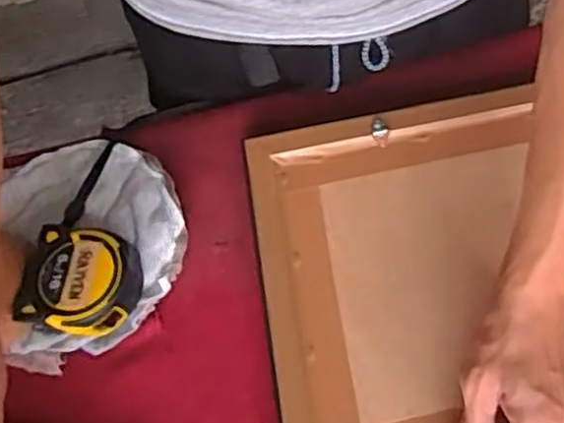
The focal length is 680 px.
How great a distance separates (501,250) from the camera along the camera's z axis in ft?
1.501

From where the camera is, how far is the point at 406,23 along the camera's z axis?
47.0 cm

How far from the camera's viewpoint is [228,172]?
534 millimetres

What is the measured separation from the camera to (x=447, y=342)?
44.8 cm

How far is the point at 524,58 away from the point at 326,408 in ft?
0.952

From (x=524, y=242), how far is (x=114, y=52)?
1.445 meters

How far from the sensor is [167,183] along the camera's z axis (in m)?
0.530

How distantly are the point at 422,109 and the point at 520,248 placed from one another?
0.179 metres

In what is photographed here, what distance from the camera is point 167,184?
0.529m

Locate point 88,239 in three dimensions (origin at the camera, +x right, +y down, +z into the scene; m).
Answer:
(-0.123, 0.017, 0.488)

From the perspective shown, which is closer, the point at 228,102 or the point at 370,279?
the point at 370,279

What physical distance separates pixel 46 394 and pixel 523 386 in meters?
0.312

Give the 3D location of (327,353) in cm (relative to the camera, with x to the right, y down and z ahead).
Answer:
(3.3, 9.4, 46.4)

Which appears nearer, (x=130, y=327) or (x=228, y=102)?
(x=130, y=327)

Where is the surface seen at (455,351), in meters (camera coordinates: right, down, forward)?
(0.116, 0.093, 0.444)

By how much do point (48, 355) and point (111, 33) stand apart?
146.3cm

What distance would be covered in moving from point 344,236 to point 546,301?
0.549ft

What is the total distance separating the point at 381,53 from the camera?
49.0 centimetres

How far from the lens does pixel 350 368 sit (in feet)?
1.494

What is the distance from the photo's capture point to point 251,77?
529 millimetres
